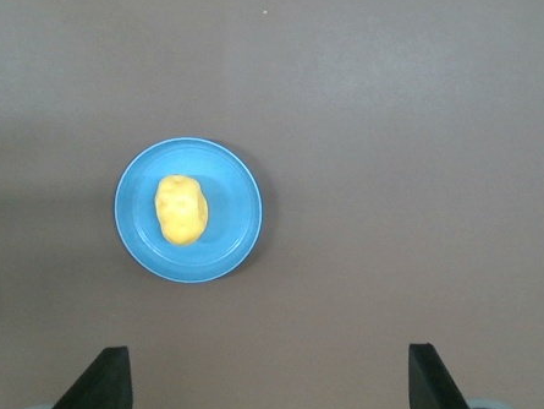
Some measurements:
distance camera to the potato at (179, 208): 611 millimetres
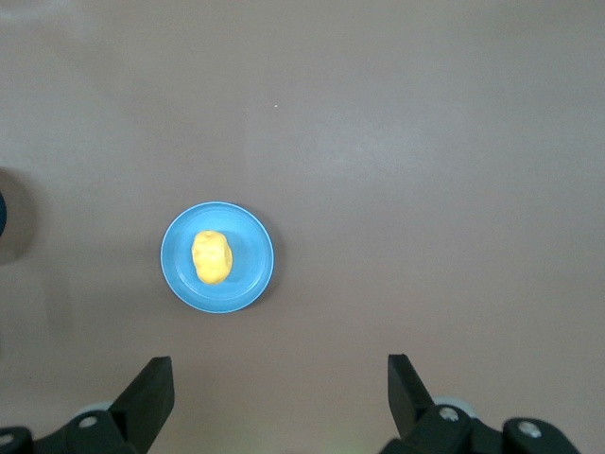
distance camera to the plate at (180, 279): 657 millimetres
